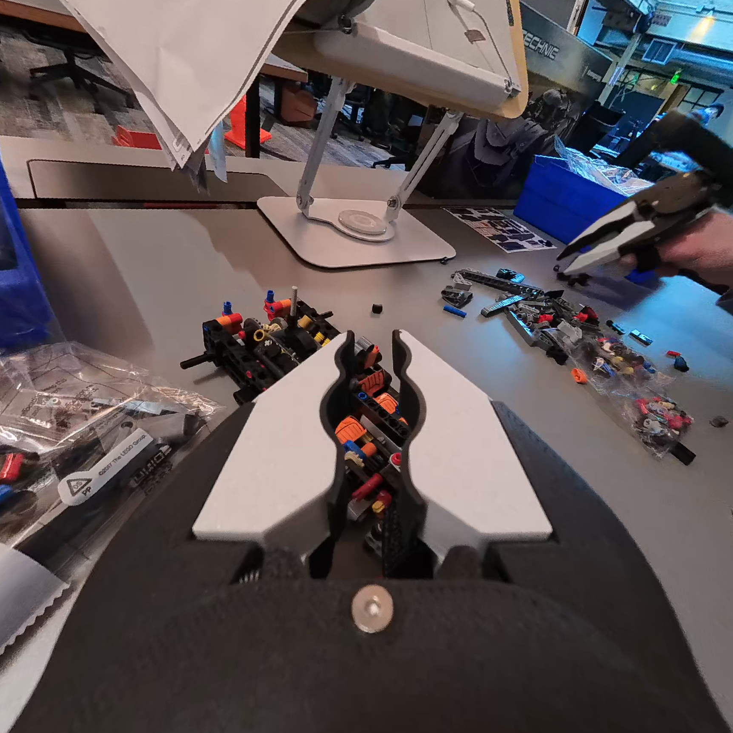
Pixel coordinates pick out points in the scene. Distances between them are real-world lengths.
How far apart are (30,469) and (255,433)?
0.412 feet

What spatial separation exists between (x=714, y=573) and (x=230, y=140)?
3553 mm

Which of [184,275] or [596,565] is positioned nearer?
[596,565]

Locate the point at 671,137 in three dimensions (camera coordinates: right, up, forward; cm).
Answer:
(31.2, 23.3, 34.5)

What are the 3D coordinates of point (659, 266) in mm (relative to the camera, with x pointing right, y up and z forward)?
(370, 126, 425)

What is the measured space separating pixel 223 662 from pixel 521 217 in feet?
2.571

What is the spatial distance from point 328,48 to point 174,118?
0.402ft

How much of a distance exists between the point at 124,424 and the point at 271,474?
0.135m

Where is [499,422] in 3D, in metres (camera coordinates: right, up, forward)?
(0.034, -0.014, 0.086)

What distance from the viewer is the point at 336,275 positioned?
0.351 metres

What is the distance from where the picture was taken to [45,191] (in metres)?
0.330

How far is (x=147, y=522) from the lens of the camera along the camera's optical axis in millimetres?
65

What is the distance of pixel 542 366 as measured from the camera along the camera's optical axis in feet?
1.060

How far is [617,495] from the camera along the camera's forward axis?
231 mm

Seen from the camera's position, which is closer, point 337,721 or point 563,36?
point 337,721

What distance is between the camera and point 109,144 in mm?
2348

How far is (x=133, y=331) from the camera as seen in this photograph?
23.5 cm

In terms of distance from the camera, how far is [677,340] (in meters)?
0.440

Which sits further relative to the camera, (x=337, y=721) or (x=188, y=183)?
(x=188, y=183)

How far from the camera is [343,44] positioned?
10.07 inches

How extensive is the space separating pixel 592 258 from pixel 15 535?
0.557 metres

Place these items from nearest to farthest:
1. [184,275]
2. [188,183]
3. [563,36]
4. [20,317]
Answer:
[20,317] < [184,275] < [188,183] < [563,36]

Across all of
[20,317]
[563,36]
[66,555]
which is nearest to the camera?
[66,555]
